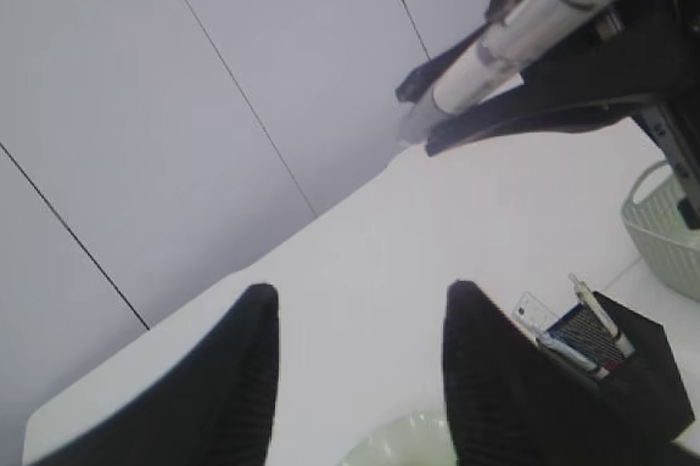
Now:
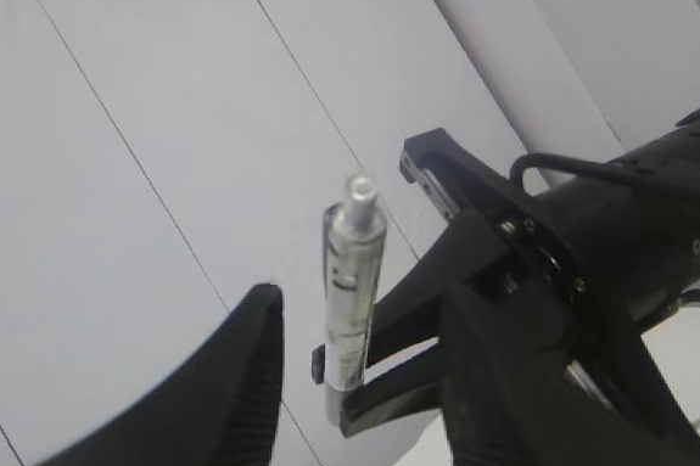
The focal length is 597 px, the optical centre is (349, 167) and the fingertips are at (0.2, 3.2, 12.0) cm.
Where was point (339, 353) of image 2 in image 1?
[488, 76]
